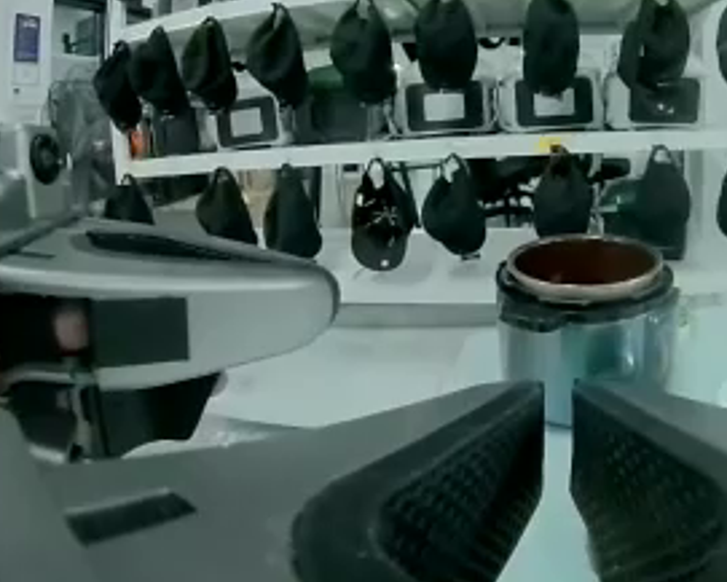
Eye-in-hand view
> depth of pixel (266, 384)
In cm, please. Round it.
172 centimeters
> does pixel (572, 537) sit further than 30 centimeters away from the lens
Yes
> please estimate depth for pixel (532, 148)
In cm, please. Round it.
88 centimeters
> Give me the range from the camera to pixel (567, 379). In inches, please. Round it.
18 inches
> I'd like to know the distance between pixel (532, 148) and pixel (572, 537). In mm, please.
813 millimeters
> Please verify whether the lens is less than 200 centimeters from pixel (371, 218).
Yes
